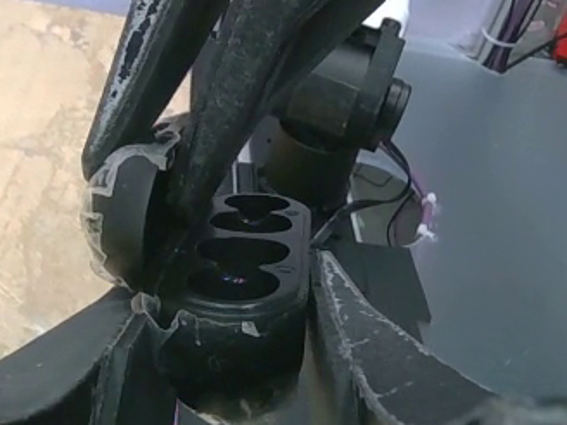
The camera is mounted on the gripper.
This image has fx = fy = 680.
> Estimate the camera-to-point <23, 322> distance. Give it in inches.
about 15.1 inches
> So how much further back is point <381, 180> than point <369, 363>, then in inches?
about 17.6 inches
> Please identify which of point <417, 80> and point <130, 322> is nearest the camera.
point <130, 322>
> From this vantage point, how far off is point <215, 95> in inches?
about 4.3 inches
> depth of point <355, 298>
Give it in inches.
about 4.4 inches
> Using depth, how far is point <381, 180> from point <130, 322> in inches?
about 17.6 inches
